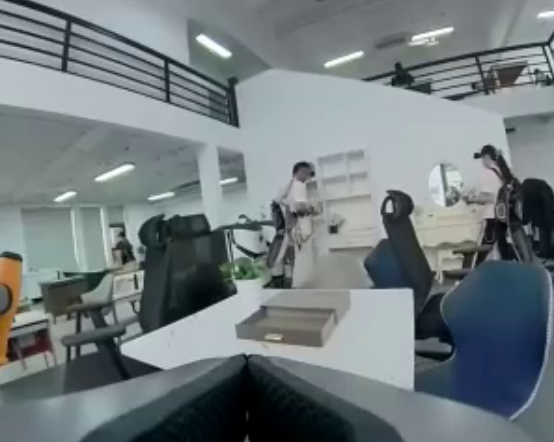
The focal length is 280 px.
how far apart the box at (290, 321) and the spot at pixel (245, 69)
around 7.32 m
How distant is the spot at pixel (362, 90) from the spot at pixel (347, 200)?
around 1.61 m
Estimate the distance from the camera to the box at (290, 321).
around 0.72 m
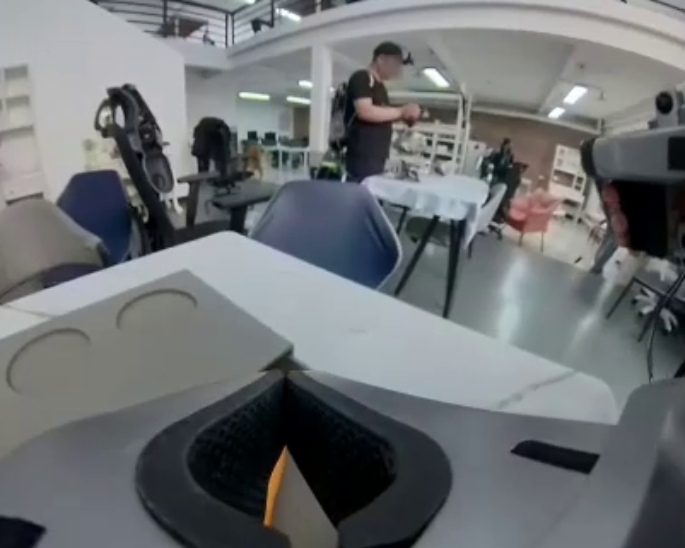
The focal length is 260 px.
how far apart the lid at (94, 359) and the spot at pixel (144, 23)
around 5.54 m
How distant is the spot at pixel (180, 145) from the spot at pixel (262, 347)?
around 3.58 m
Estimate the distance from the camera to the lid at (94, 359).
around 0.14 m
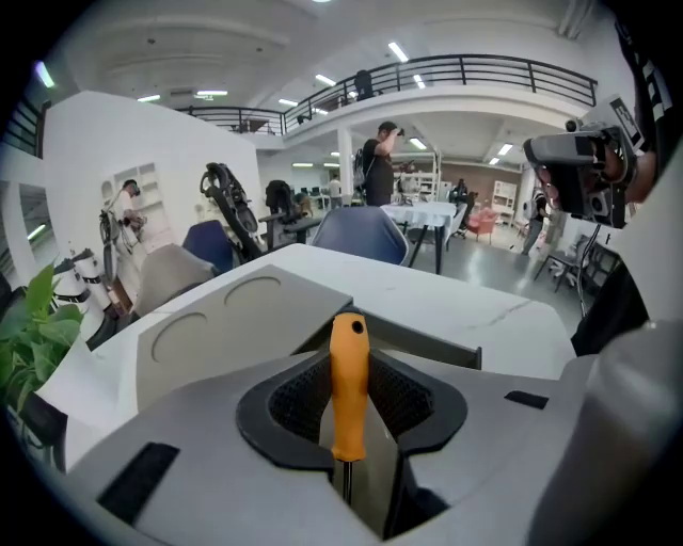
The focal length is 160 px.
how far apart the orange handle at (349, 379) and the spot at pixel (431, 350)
around 0.09 m
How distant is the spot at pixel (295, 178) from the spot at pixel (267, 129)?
around 1.83 m
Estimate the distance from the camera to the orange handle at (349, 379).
around 0.09 m
